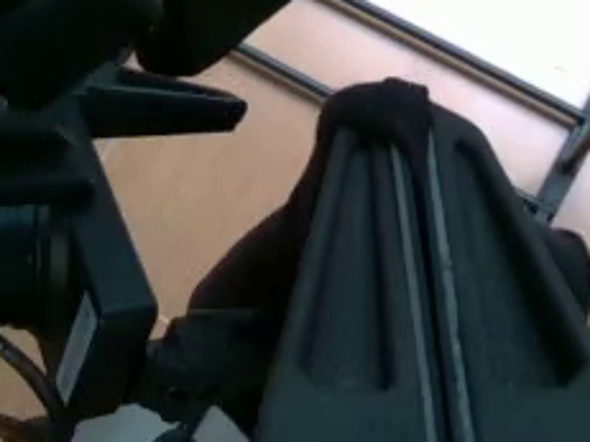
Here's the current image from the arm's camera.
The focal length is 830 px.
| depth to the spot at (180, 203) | 1.36 metres |
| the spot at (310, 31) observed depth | 1.39 metres |
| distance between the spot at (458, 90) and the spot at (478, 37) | 0.10 metres |
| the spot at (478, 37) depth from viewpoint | 1.35 metres |
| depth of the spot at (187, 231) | 1.35 metres |
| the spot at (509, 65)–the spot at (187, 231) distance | 0.60 metres |
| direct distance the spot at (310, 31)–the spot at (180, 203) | 0.36 metres |
